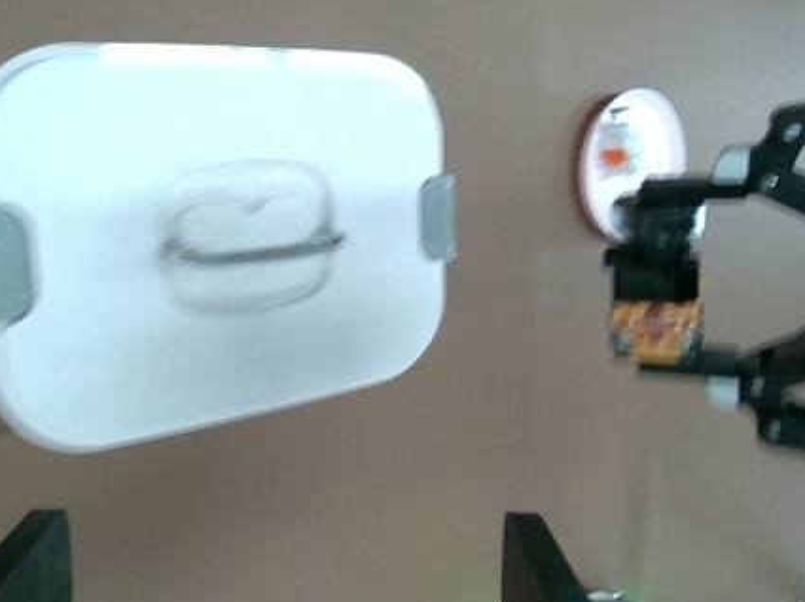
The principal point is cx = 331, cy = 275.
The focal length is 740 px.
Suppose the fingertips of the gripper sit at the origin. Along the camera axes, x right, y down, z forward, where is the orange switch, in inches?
[5.2, -1.7, 4.3]
